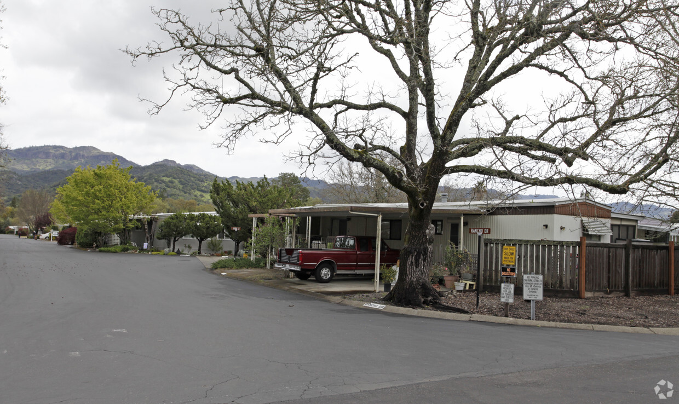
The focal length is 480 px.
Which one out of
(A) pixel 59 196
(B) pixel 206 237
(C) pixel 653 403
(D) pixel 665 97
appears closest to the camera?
(C) pixel 653 403

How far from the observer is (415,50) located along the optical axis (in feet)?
40.8

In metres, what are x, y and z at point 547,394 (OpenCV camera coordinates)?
(2.36, 2.19, 5.41)

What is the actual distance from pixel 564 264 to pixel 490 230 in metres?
4.17

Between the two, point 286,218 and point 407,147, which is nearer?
point 407,147

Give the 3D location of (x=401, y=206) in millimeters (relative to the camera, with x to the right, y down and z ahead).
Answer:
(2638, 176, 20344)

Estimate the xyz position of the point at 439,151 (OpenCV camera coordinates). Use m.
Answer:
(2.61, -1.31, 12.39)

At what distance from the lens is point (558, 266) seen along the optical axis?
14266 mm

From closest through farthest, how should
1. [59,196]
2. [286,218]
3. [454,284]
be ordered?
[454,284]
[286,218]
[59,196]

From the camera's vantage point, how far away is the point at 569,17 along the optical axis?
1149cm

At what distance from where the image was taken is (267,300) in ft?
43.8

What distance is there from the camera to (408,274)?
42.4 feet

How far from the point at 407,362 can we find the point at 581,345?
362 cm

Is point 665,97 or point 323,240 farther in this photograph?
point 323,240

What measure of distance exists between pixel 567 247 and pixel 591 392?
9600 millimetres

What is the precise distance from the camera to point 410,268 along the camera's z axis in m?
13.0

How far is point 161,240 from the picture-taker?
43031 millimetres

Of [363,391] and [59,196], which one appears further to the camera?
[59,196]

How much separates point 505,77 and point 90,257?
30.1m

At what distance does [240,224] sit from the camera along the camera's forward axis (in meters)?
32.5

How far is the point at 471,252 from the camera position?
18.4 metres

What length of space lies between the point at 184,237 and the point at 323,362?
3789 cm

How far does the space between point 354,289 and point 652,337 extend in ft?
30.0
